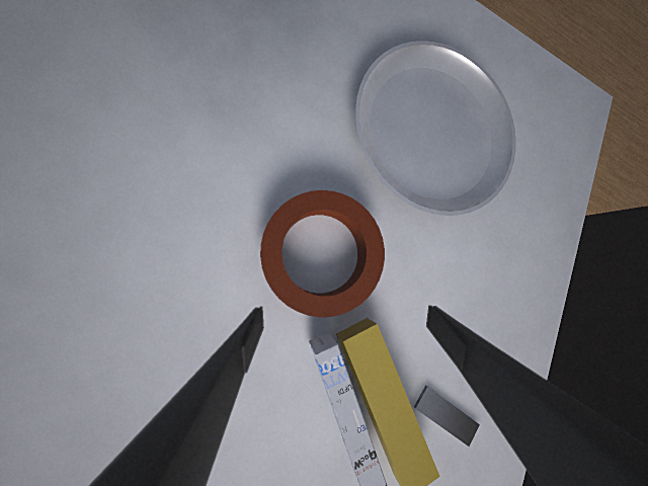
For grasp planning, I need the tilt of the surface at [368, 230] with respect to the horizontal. 1°
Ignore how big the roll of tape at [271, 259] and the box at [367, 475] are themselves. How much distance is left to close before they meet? 19 millimetres
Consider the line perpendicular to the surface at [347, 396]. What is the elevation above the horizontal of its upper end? 90°
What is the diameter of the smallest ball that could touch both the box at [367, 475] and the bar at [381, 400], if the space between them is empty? 6 millimetres
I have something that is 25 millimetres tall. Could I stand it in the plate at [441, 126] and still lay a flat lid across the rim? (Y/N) N
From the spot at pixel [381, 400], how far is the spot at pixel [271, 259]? 154 millimetres
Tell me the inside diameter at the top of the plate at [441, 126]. 185 millimetres
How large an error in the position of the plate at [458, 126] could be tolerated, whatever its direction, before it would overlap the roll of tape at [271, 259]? 35 millimetres
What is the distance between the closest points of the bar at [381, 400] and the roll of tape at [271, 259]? 21 millimetres
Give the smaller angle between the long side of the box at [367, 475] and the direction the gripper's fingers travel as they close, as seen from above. 70°
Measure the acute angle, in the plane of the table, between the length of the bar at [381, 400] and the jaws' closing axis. 67°
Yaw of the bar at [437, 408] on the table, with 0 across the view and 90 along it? 37°
